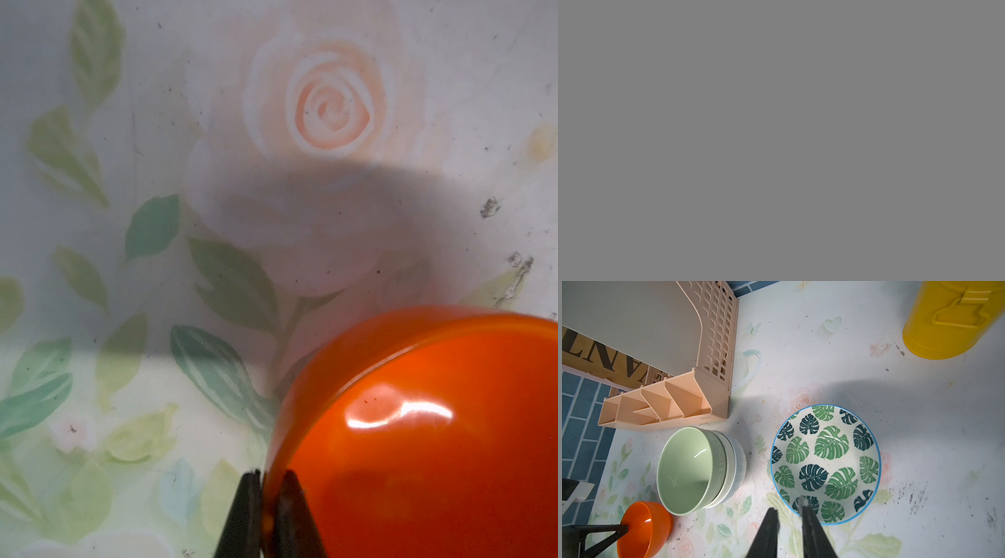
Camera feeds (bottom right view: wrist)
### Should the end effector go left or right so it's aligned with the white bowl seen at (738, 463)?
left

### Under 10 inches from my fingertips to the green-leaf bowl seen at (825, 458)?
yes

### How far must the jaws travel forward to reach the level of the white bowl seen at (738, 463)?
around 5.3 inches

